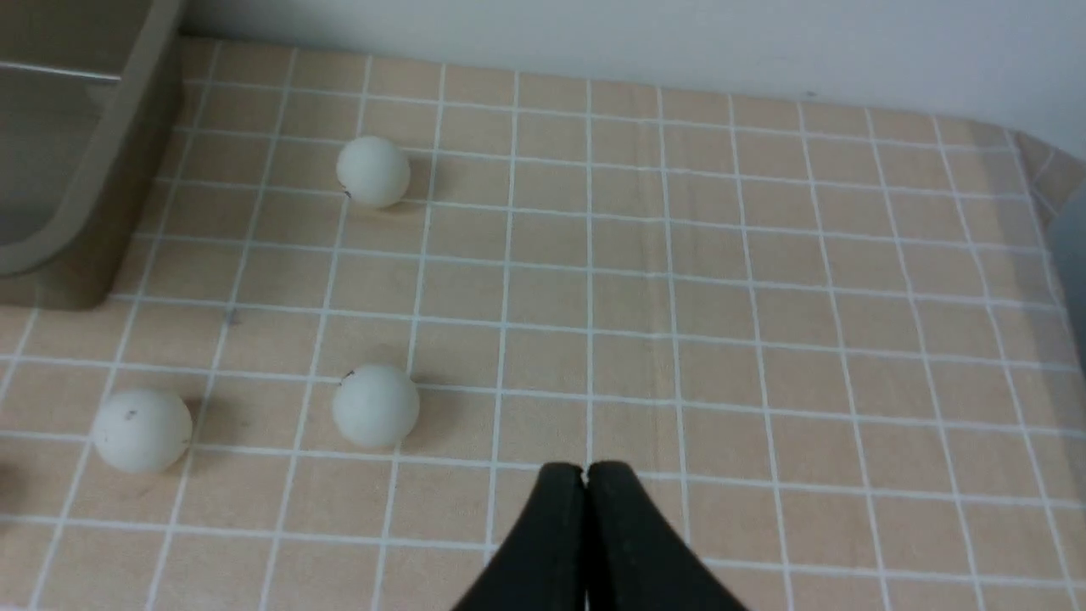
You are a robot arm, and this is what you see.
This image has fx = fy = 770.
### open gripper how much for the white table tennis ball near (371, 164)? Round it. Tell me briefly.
Somewhere near 4 cm.

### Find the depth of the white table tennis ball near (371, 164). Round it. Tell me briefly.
Approximately 42 cm.

